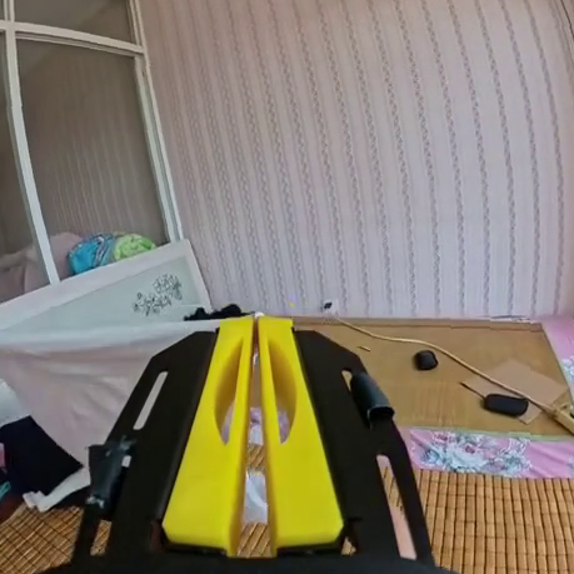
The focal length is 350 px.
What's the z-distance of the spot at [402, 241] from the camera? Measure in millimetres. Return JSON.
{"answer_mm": 1953}
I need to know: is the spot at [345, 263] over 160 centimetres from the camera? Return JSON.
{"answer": true}
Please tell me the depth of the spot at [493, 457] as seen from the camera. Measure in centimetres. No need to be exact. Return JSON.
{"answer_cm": 96}
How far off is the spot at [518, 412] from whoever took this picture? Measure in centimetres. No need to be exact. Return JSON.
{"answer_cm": 112}
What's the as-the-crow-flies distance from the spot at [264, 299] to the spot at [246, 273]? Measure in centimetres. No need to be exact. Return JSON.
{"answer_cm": 21}
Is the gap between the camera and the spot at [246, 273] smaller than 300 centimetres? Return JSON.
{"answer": true}
